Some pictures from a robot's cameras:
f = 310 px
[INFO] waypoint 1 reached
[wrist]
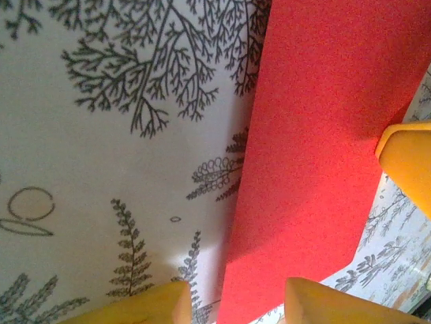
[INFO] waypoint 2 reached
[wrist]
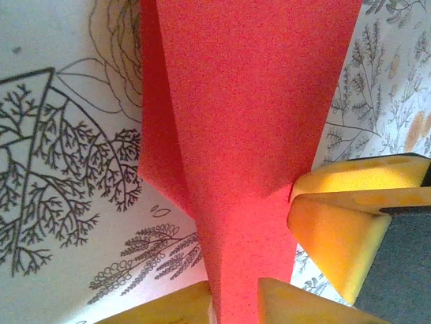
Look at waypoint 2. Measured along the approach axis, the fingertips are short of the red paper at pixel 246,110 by 35 mm.
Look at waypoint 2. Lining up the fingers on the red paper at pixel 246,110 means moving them 3 mm to the right and 48 mm up.
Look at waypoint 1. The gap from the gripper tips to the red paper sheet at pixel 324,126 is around 62 mm.
